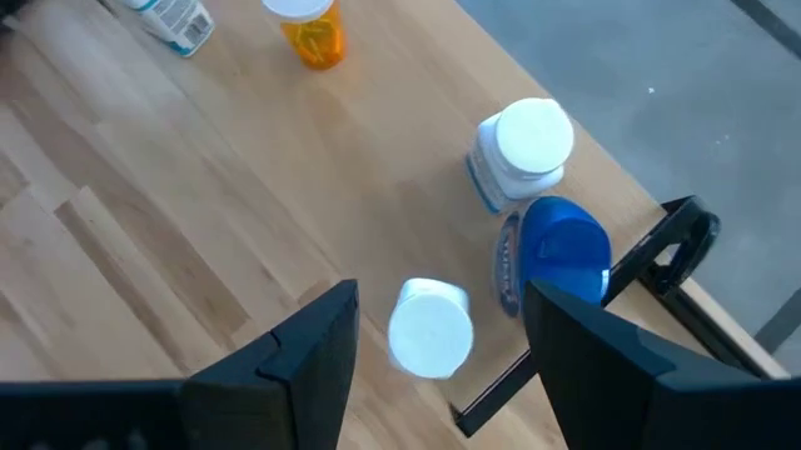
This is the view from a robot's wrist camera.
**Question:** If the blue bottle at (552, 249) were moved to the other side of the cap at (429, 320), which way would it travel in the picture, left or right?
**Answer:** left

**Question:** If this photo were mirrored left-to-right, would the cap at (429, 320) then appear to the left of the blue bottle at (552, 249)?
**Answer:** no

